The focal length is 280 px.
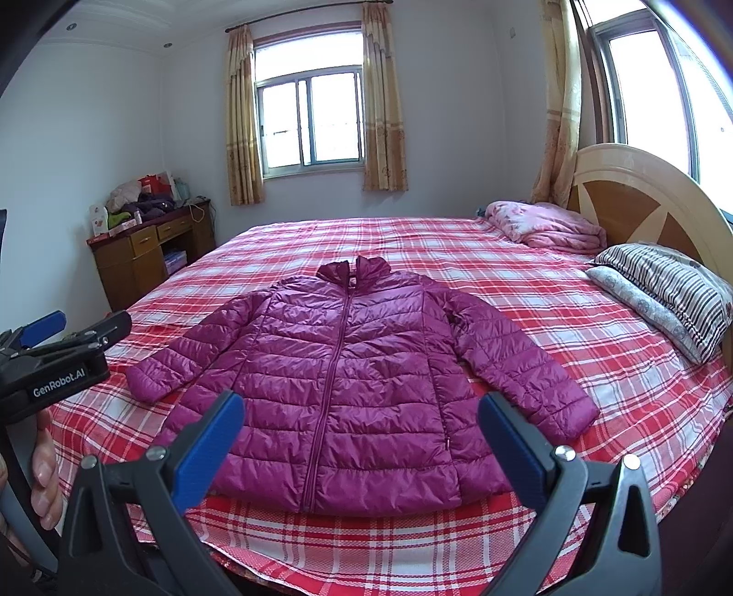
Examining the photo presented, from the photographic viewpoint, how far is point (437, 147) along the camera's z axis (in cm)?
201.8

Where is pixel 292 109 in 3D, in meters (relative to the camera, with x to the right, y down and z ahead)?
(-0.608, -1.878, 2.039)

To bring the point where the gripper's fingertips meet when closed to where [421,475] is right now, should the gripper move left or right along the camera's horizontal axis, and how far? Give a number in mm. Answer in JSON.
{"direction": "right", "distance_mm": 66}

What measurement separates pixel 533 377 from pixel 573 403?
0.247ft

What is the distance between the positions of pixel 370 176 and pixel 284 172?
0.820m

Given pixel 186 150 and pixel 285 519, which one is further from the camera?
pixel 186 150

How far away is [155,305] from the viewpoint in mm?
685

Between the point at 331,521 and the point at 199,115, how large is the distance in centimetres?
318.1

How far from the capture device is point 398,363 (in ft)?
1.295

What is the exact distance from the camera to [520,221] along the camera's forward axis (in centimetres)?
104.1

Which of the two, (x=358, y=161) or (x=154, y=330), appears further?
(x=358, y=161)

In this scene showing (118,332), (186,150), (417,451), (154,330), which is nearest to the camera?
(118,332)

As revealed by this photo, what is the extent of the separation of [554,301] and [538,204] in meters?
1.096

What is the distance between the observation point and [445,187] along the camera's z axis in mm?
2176

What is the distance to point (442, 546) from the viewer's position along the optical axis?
202mm

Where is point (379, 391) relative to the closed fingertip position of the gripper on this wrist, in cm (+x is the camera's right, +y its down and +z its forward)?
(2.7, 6.7, 23.2)

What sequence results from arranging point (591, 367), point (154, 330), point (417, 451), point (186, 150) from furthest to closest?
point (186, 150) > point (154, 330) > point (591, 367) > point (417, 451)

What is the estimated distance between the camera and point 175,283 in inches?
33.20

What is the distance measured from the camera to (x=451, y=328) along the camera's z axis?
0.478m

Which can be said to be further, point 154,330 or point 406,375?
point 154,330

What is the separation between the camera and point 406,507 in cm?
22.9

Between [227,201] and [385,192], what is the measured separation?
152.0 centimetres

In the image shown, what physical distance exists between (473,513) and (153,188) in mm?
2902

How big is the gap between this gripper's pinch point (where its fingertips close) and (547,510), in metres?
0.097

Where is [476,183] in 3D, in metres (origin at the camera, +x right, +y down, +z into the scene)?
(1.034, -1.137, 2.112)

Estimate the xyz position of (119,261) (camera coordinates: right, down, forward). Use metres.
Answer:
(-1.755, -0.383, 1.482)

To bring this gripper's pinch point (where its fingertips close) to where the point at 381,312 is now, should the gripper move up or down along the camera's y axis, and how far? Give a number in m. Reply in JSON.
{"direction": "up", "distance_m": 0.037}
